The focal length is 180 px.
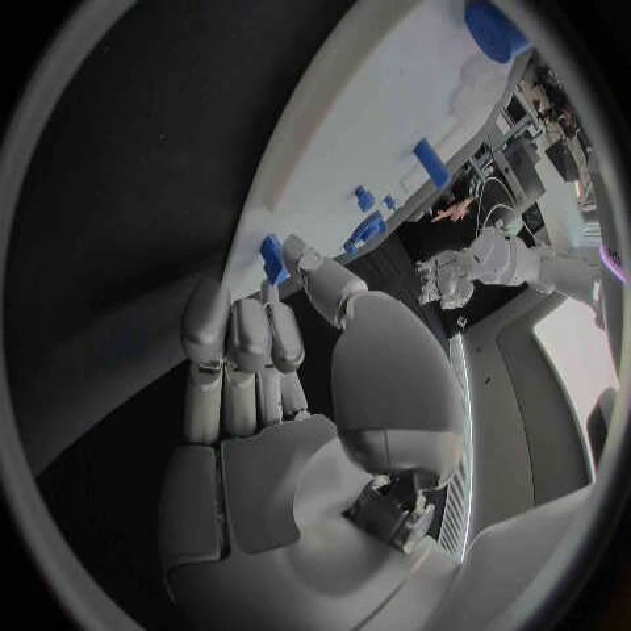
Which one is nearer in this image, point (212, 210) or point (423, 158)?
point (212, 210)

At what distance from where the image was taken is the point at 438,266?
0.342 meters

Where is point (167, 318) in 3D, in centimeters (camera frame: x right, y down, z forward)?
(-11.5, 0.3, 11.6)

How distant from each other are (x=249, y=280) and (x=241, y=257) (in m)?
0.042

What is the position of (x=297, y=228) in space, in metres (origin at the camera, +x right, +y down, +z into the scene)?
(-0.011, -0.058, 0.143)

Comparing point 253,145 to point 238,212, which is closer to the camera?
point 253,145

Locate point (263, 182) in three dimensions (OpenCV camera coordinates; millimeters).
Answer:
(-24, -54, 79)

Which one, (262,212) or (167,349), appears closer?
(262,212)

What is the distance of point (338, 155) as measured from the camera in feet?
0.248

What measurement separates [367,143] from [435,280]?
0.362m

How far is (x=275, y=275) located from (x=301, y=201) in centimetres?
4.6

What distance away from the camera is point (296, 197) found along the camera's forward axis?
8.6cm

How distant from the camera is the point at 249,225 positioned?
3.96 inches

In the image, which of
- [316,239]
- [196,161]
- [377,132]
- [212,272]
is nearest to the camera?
[196,161]

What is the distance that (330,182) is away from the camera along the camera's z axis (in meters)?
0.093

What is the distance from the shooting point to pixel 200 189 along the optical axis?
65 mm

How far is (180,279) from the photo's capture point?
99 millimetres

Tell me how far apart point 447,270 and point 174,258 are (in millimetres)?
459

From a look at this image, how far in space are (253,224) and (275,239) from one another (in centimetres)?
2.5

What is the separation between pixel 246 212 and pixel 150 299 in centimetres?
7.7

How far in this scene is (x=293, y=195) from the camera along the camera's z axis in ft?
0.271

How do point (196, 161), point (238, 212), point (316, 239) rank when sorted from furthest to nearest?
1. point (316, 239)
2. point (238, 212)
3. point (196, 161)

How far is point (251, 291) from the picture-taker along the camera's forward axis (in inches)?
7.35
